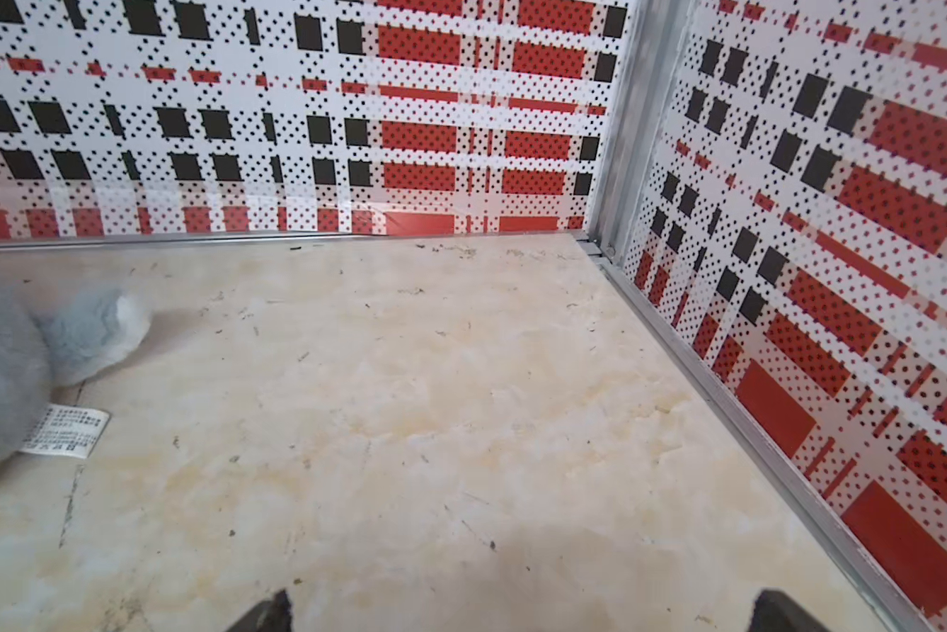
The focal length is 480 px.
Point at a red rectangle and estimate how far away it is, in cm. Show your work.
Position in the image: (409, 44)
Endpoints: (378, 40), (459, 49)
Span in the image = sqrt((459 - 378)^2 + (49 - 40)^2) = 81 px
Actual span ≈ 6.8 cm
Depth = focal length * actual span / span in the image = 480 * 6.8 / 81 = 40.3 cm
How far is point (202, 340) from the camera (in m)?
0.316
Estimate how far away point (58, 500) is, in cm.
21.9
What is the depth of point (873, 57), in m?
0.281
